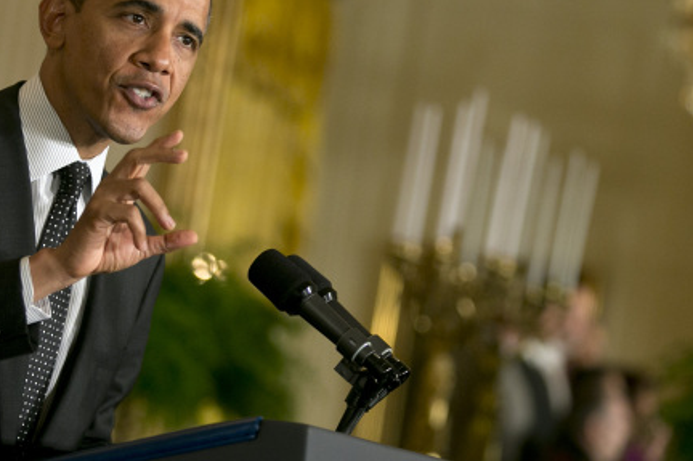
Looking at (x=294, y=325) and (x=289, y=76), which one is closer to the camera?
(x=294, y=325)

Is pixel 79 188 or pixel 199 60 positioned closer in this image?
pixel 79 188

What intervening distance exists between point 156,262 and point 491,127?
9966mm

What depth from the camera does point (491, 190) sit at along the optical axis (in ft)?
42.3

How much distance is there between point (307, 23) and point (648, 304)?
2460mm

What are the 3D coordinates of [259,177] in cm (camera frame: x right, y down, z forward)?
(-41, -25, 1139)

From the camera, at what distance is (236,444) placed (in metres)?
2.12

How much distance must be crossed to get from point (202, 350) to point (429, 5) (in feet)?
23.7

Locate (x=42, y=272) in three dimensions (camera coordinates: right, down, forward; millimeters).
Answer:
(-309, 42, 2453)

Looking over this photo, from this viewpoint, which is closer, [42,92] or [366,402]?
[366,402]

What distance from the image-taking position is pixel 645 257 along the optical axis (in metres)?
13.2

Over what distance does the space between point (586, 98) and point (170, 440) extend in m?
11.5

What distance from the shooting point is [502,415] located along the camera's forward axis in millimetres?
11398

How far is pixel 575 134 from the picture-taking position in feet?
44.2

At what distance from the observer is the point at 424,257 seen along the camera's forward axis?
9.03 metres

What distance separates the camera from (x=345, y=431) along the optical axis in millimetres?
2510

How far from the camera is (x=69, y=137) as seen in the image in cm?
318

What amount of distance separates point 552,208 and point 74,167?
969 centimetres

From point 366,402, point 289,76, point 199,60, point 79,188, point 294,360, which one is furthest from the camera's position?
point 289,76

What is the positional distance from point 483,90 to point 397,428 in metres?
2.67

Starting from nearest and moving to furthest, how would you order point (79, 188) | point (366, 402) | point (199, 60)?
point (366, 402)
point (79, 188)
point (199, 60)

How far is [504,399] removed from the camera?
1137cm

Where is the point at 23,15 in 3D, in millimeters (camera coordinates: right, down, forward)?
(-831, -553, 6192)
